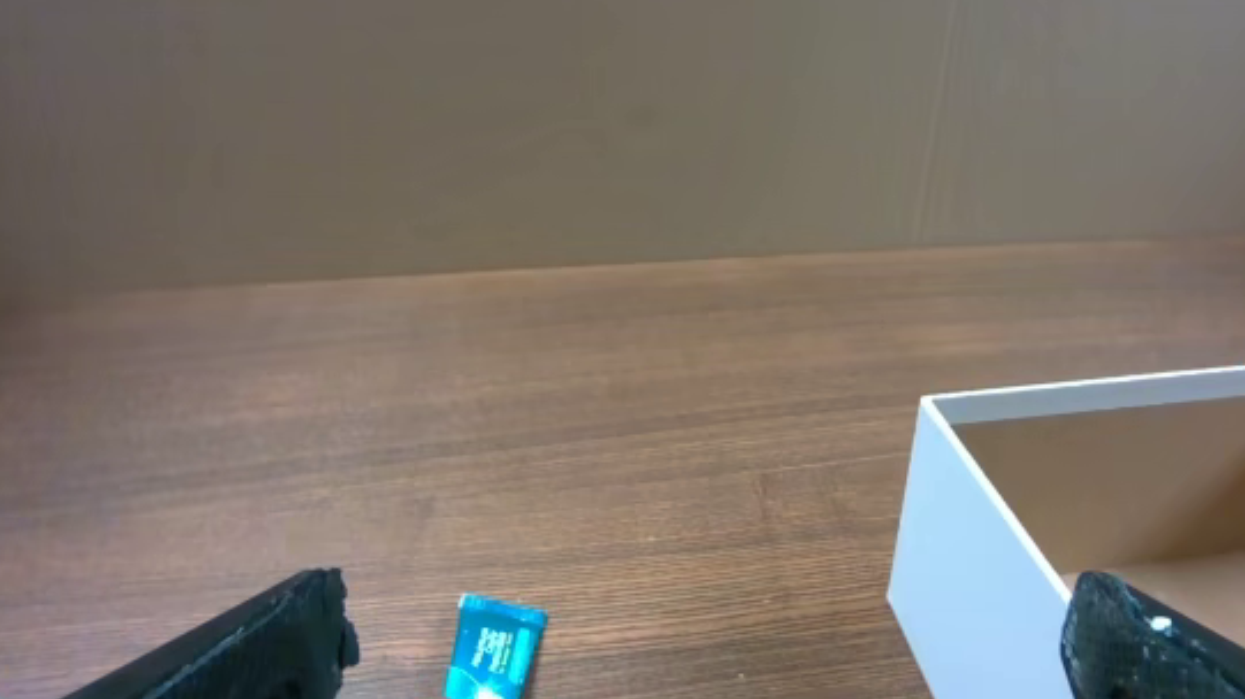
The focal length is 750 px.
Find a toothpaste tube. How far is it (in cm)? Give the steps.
Pixel: (502, 628)
Edges: (448, 674), (521, 687)
Apparent size = sqrt((521 - 448)**2 + (687 - 674)**2) = 74 px
Physical size ~ 2.6 cm
Distance = focal length * physical size / apparent size = 750 * 2.6 / 74 = 26.4 cm
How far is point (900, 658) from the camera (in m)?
0.29
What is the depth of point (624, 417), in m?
0.43
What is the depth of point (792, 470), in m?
0.39
